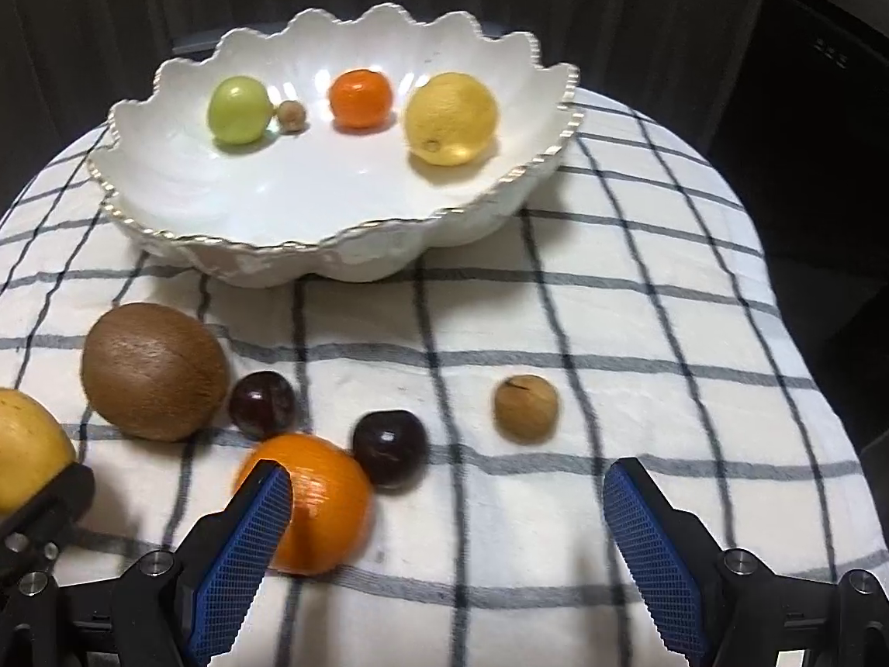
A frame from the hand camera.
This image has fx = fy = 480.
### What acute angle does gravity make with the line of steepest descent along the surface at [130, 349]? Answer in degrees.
78

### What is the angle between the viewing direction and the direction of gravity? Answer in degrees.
37

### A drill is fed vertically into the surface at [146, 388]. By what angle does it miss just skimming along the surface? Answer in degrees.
56

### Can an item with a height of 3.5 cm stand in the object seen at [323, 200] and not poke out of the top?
yep

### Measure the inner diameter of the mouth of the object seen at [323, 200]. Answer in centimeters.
27.4

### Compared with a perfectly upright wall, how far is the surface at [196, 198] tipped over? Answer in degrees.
68

